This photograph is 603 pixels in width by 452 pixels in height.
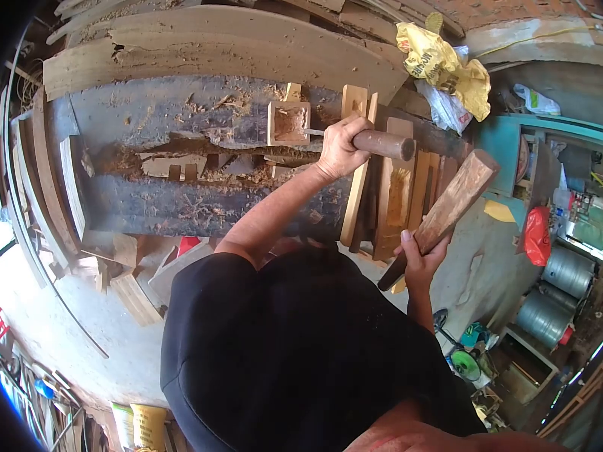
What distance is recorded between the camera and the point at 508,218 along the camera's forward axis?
5.919 ft

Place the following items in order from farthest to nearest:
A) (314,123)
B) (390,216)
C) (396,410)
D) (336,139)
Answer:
(390,216), (314,123), (336,139), (396,410)

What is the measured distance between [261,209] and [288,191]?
1.98 inches

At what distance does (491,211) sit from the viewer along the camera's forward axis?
1.67 m

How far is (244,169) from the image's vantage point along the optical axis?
112.9 centimetres

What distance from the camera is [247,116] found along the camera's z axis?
479mm

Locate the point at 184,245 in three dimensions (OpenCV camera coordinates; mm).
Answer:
(-427, 68, 765)

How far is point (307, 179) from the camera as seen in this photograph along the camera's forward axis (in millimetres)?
365

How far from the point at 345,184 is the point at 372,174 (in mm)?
77

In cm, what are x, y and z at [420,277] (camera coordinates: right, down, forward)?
(18.5, 8.1, 32.4)

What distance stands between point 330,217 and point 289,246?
0.20 metres

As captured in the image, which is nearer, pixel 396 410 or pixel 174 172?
pixel 396 410

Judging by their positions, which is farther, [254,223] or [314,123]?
[314,123]

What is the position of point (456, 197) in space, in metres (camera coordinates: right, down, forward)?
(0.186, -0.035, 0.234)

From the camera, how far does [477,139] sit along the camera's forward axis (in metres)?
1.18

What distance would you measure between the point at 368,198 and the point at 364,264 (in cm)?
90.9

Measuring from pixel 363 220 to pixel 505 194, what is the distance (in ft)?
4.17

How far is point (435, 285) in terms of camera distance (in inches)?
73.88

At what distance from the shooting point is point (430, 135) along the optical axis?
0.58 m

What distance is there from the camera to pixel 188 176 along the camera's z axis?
0.56 metres

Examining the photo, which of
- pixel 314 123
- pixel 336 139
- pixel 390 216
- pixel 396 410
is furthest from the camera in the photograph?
pixel 390 216

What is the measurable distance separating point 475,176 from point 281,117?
0.38m
